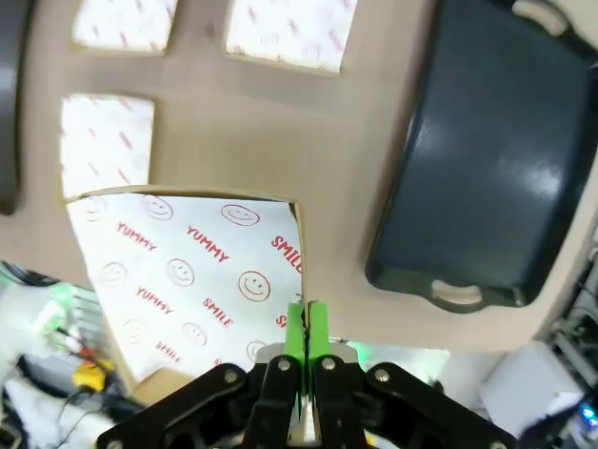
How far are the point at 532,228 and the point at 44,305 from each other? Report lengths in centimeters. 89.2 cm
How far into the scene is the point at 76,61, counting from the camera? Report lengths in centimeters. 32.1 cm
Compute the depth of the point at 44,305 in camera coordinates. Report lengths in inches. 22.5 in
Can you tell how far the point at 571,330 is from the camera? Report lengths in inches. 60.8 in
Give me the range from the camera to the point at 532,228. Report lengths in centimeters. 40.5 cm
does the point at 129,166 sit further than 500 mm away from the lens no
